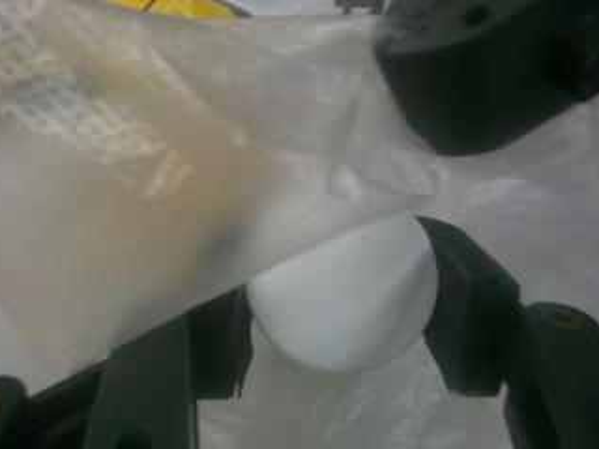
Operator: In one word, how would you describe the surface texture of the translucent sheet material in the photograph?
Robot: Wrinkled
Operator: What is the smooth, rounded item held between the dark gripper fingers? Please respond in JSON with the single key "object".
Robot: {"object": "white ball"}
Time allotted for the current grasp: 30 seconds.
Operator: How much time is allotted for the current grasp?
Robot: 30 seconds
Operator: Which lies at the greater depth: the point at (x=313, y=315) or the point at (x=379, y=388)?
Robot: point at (x=379, y=388)
Operator: Tell me the distance from the camera to the white ball at (x=345, y=294). Give it in mm. Digits only.
Robot: 85
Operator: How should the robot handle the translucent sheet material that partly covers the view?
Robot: Move it aside gently, avoiding snags.
